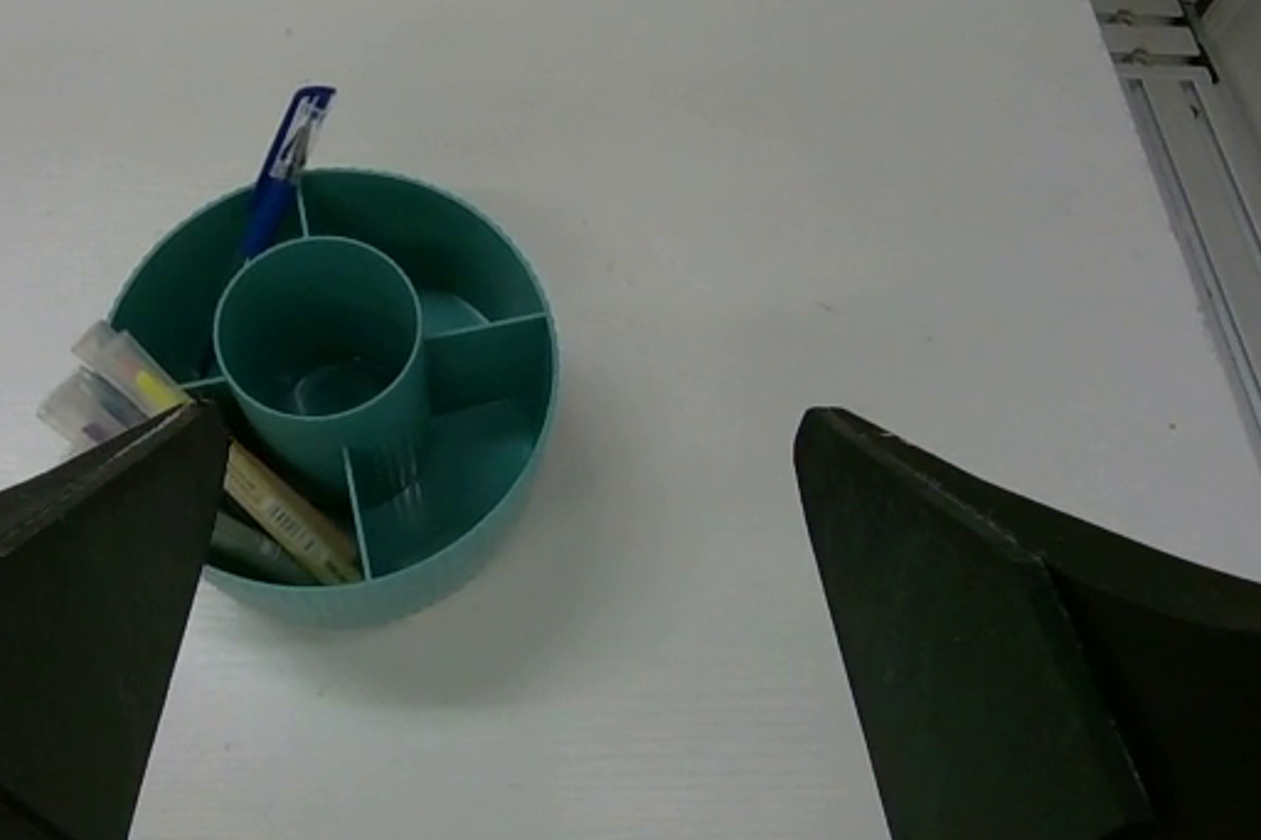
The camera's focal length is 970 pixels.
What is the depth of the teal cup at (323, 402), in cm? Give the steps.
Physical span ≈ 8.9 cm
Edges: (311, 237), (332, 505)
Span in pixels = √((332 − 311)² + (505 − 237)²) = 269 px
Distance from the camera = focal length × physical span ÷ span in pixels = 970 × 8.9 ÷ 269 = 32.1 cm
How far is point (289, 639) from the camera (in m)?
0.356
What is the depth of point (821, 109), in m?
0.486
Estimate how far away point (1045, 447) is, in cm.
40.5
